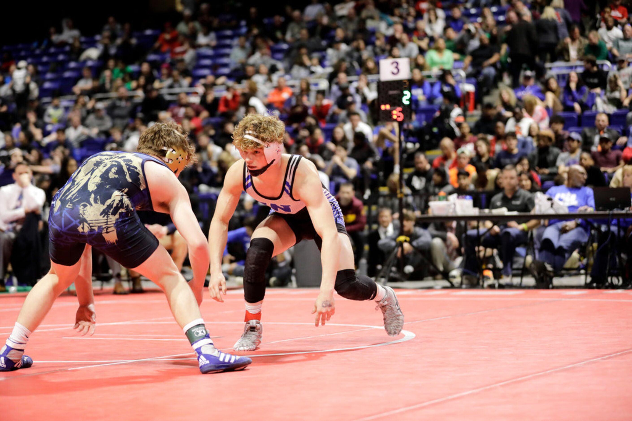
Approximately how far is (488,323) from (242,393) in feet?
10.2

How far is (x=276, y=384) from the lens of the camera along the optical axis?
12.5ft

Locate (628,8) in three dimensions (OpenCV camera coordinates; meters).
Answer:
(5.52, -3.56, 14.50)

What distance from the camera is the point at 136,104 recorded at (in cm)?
1797

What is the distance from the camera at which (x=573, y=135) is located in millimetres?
11586

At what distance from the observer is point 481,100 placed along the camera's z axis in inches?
567

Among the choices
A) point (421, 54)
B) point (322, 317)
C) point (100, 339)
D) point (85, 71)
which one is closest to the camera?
point (322, 317)

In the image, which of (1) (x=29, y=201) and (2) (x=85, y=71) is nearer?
(1) (x=29, y=201)

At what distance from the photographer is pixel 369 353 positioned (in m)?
4.73

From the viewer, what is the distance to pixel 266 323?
680cm

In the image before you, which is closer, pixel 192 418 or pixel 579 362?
pixel 192 418

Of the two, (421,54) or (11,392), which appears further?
(421,54)

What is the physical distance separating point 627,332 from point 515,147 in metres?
6.92

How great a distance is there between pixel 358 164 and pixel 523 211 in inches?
133

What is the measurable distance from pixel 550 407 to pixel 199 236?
1979 millimetres

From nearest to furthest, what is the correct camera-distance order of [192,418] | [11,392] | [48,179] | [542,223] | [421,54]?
[192,418], [11,392], [542,223], [48,179], [421,54]

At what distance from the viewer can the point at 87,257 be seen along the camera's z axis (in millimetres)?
4617

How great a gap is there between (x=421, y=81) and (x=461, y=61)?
4.23ft

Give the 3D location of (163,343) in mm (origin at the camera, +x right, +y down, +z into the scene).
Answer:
(-1037, 900, 5562)

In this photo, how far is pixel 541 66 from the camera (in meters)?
14.1

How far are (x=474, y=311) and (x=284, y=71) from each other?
1142cm

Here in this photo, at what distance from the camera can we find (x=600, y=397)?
129 inches

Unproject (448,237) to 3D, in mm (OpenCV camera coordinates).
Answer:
(1837, 371, 11375)
